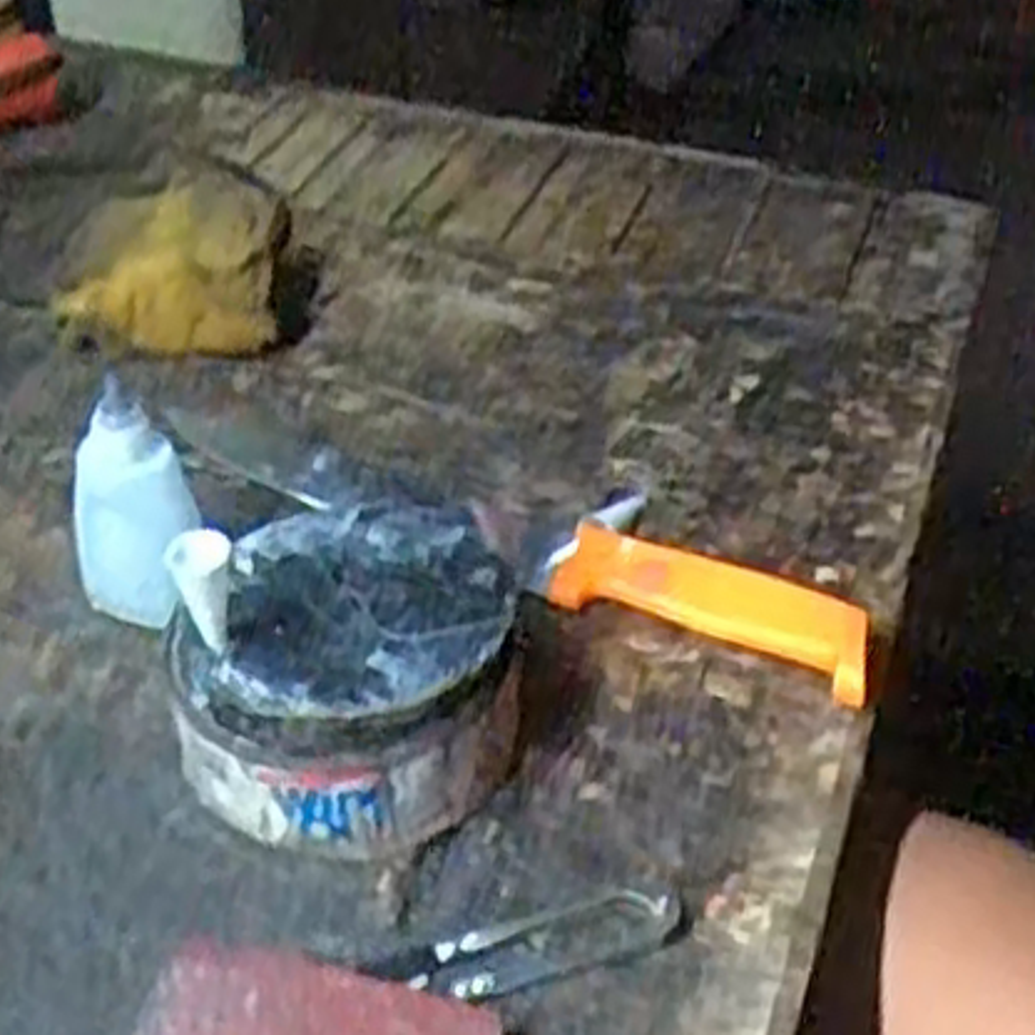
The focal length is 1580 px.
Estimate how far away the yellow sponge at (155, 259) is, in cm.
66.1
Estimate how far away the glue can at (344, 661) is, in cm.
47.5
